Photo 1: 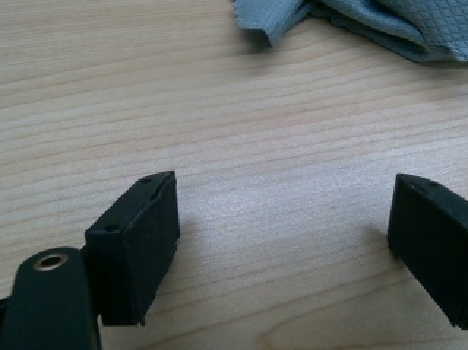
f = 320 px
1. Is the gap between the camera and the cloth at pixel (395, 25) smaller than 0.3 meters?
Yes.
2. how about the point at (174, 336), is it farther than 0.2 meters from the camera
No.
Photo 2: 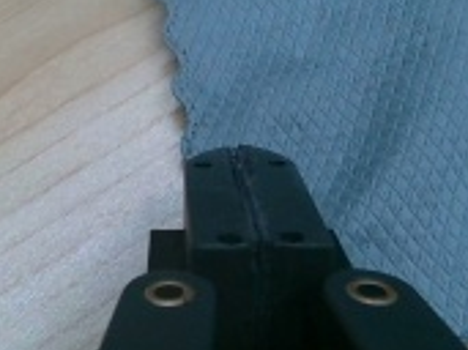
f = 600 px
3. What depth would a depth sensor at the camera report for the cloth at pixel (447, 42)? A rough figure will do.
0.12 meters.
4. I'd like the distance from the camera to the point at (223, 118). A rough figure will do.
0.11 meters.
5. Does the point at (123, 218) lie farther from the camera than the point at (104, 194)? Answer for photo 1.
No.
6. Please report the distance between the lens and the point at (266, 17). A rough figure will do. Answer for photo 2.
0.13 meters.
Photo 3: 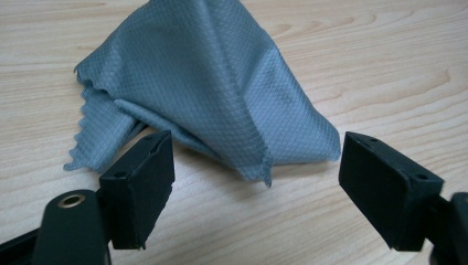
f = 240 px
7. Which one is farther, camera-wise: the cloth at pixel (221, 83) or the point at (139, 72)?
The point at (139, 72).
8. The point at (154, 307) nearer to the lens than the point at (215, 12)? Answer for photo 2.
Yes.
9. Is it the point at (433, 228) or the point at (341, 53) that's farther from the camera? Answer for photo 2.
The point at (341, 53).
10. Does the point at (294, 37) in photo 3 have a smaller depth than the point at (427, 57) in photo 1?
No.
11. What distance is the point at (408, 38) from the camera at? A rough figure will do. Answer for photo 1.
0.13 meters.
